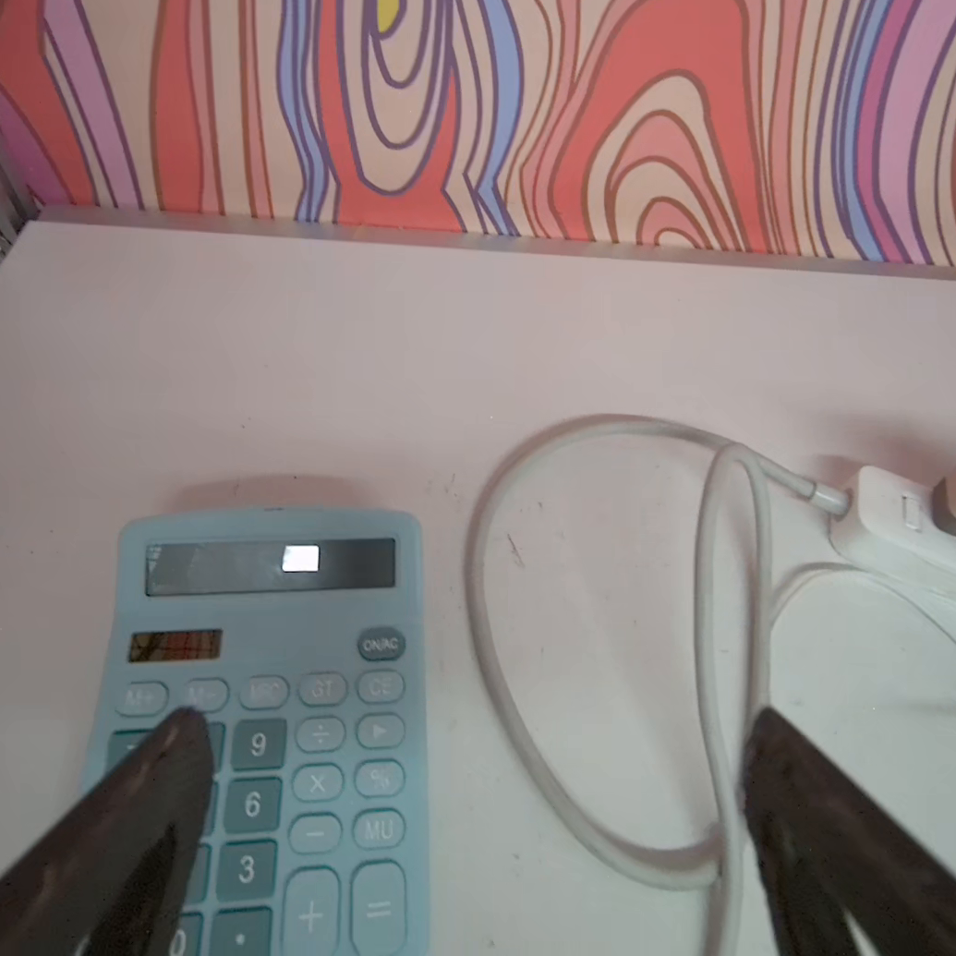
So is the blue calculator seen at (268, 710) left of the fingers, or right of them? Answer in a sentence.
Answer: The lateral correction needed for the blue calculator seen at (268, 710) is to the left.
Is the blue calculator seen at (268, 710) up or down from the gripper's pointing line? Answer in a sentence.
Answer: For pointing at the blue calculator seen at (268, 710), the required vertical shift in the gripper's frame is down.
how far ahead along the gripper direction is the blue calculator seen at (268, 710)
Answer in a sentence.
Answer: Depth-wise, along the approach, the blue calculator seen at (268, 710) lies in front of the fingers by 89 mm.
